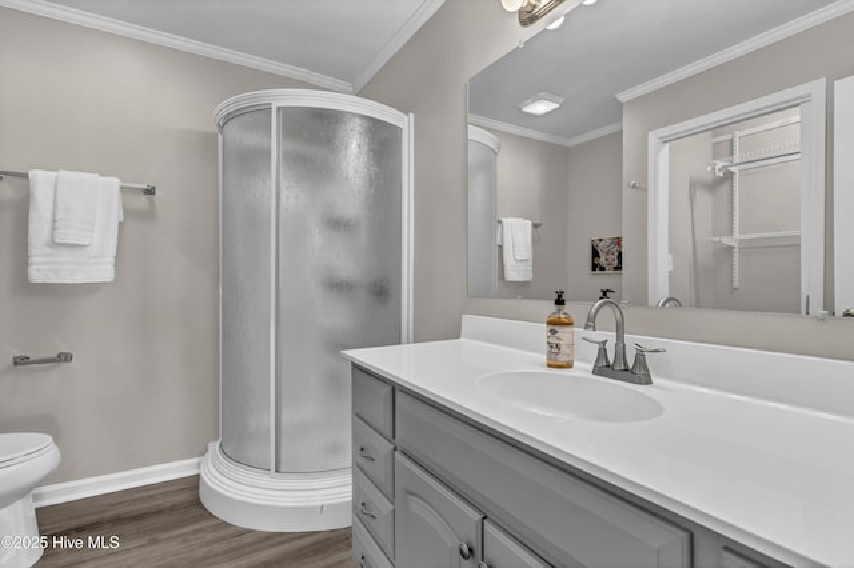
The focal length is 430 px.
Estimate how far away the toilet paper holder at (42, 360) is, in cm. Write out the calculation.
Opposite edges: (12, 361), (72, 357)
Physical size ~ 29.1 cm
Size in pixels = sqrt((72 - 12)**2 + (361 - 357)**2) = 60 px
Distance from the camera = focal length * physical size / size in pixels = 430 * 29.1 / 60 = 208.6 cm
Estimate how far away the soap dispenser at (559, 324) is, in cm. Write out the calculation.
Opposite edges: (560, 290), (559, 368)
Physical size ~ 22.2 cm
Size in pixels = sqrt((560 - 559)**2 + (368 - 290)**2) = 78 px
Distance from the camera = focal length * physical size / size in pixels = 430 * 22.2 / 78 = 122.4 cm
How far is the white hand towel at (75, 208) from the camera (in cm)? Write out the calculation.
Opposite edges: (78, 172), (72, 245)
Physical size ~ 34.5 cm
Size in pixels = sqrt((78 - 72)**2 + (245 - 172)**2) = 73 px
Distance from the camera = focal length * physical size / size in pixels = 430 * 34.5 / 73 = 203.2 cm
